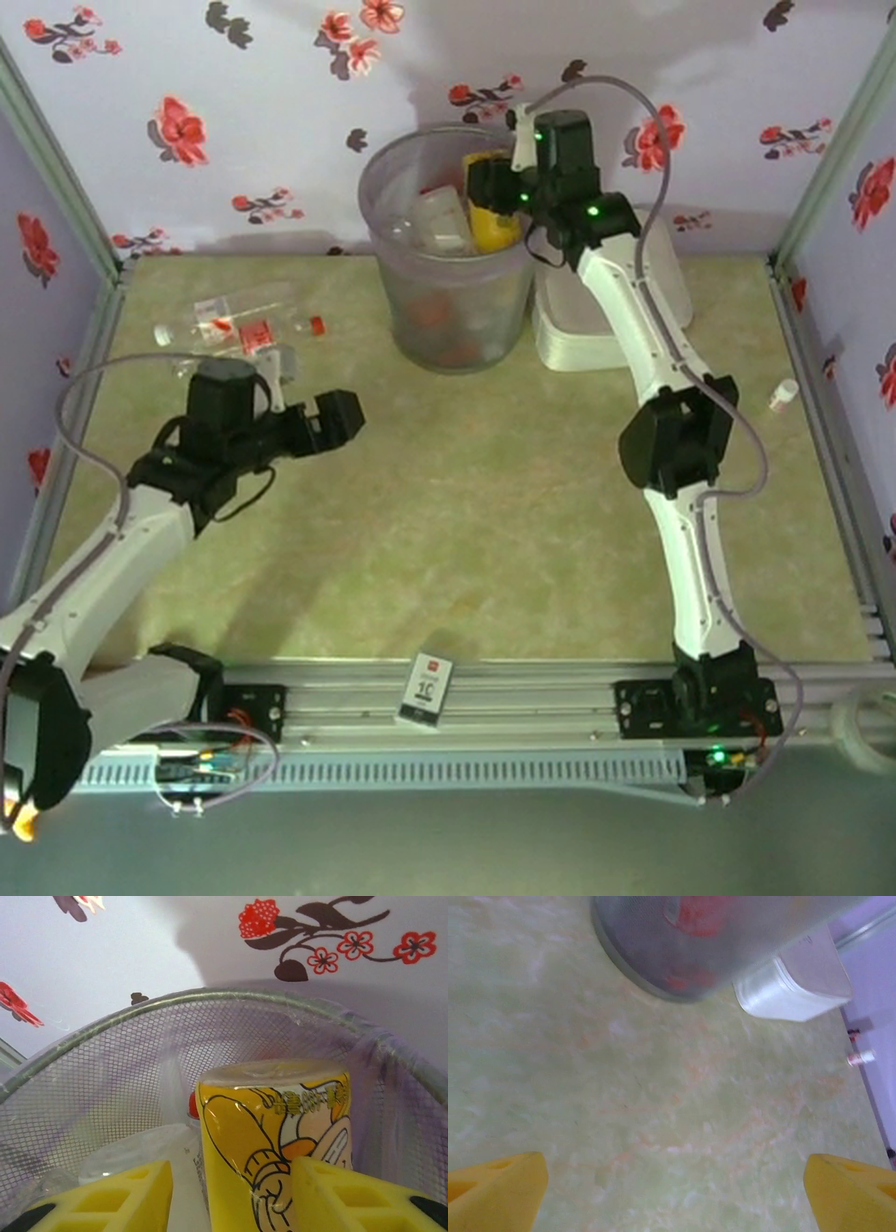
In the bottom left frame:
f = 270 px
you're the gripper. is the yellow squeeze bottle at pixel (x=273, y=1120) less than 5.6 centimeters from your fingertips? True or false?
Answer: true
